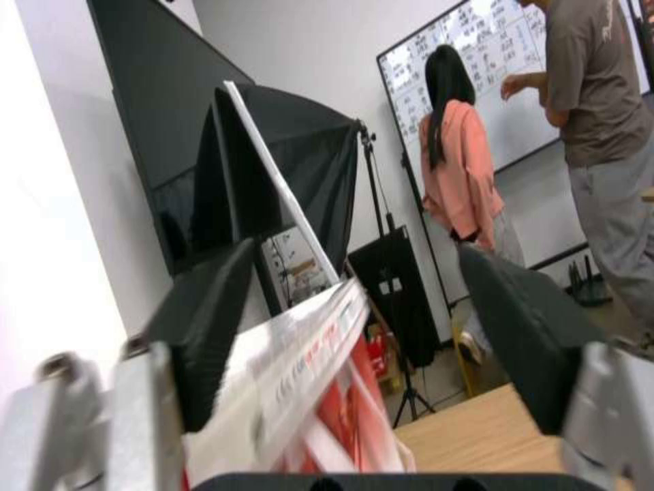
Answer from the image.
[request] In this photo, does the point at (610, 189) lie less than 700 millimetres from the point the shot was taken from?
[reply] no
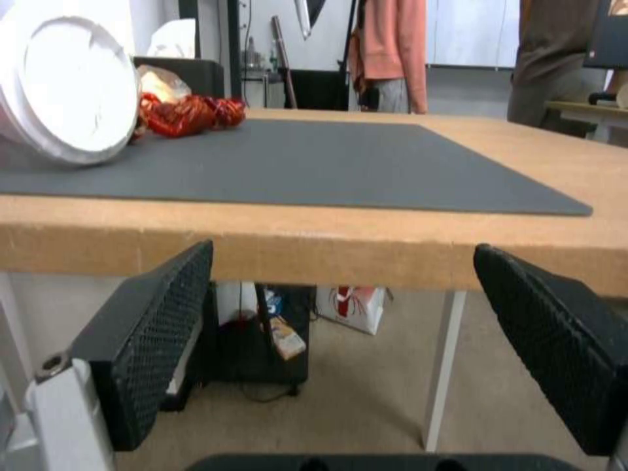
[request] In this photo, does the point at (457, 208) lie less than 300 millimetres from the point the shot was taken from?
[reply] yes
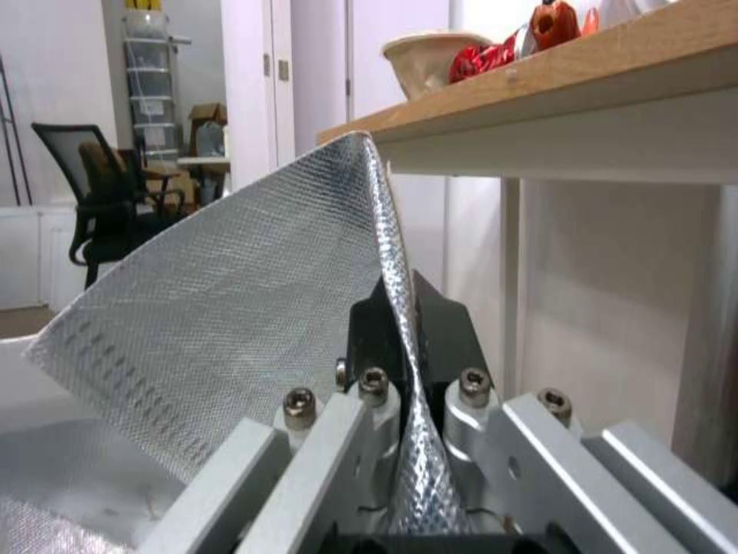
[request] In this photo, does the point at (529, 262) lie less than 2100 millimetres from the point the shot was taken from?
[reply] yes
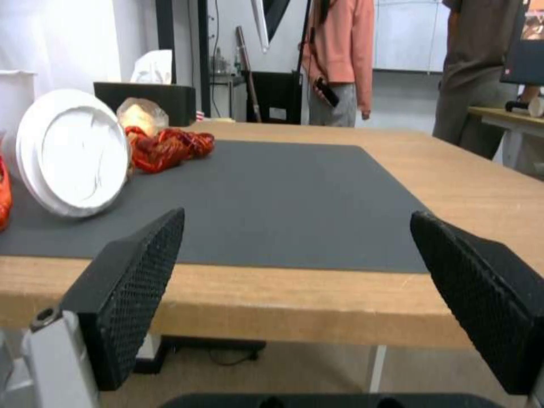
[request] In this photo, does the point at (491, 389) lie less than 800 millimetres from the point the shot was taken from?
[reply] no
